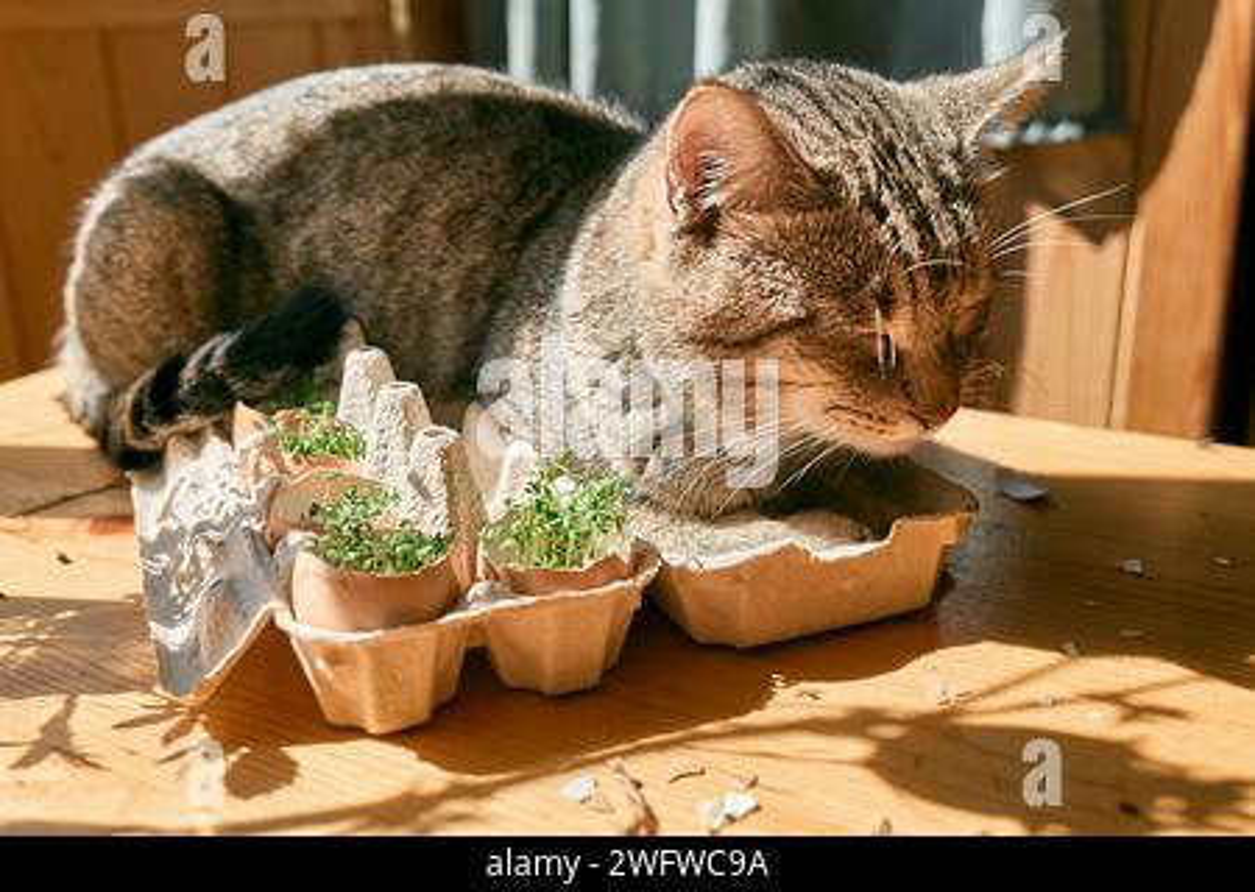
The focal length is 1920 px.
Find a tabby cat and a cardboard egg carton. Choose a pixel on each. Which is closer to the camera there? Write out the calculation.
Tabby cat: pixel (553, 246), depth ≈ 82.6 cm
Cardboard egg carton: pixel (495, 617), depth ≈ 63.9 cm
Compare the depths: 63.9 < 82.6
Answer: cardboard egg carton
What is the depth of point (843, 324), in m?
0.693
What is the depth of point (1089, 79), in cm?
95.4
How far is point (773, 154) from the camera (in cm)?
67.2
